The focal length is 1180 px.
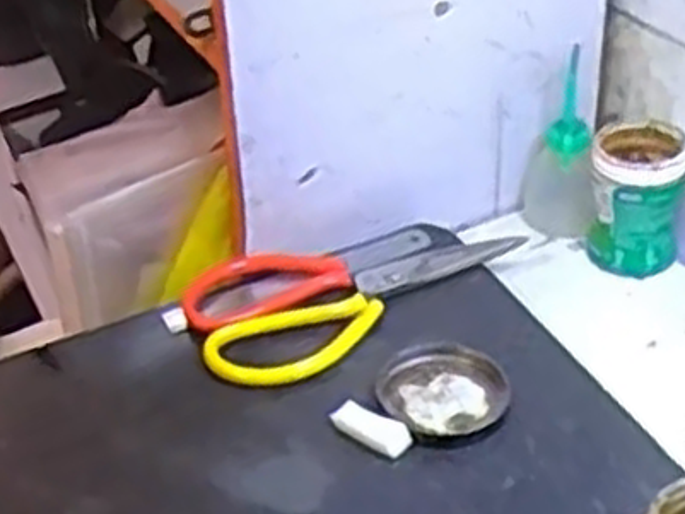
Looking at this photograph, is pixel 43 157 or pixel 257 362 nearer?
pixel 257 362

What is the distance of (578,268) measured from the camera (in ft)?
2.517

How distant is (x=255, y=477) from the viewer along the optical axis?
0.599 meters

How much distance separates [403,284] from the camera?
28.51 inches

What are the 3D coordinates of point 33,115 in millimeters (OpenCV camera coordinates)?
(-289, -133, 1080)

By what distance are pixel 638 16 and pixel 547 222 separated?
154mm

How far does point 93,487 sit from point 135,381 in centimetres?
9.0

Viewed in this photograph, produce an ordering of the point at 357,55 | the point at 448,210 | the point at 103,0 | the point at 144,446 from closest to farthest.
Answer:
the point at 144,446 → the point at 357,55 → the point at 448,210 → the point at 103,0

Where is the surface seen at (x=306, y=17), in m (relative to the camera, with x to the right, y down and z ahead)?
(-0.021, -0.139, 0.684)

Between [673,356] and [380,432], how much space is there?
19.3 centimetres

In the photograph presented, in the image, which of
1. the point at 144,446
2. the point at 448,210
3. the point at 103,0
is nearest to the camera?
the point at 144,446

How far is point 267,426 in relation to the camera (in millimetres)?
629

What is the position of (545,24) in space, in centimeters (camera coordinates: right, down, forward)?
(12.5, -14.4, 74.9)

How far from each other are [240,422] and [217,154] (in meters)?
0.191

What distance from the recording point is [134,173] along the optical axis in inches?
29.54

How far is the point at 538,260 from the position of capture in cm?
78.3

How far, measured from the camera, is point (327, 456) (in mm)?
614

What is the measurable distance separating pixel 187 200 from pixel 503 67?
0.216 metres

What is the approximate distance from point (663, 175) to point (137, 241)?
1.068ft

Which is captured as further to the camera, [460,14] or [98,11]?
[98,11]

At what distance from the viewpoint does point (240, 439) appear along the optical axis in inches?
24.35

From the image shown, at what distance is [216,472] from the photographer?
1.970ft

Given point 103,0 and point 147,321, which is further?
point 103,0
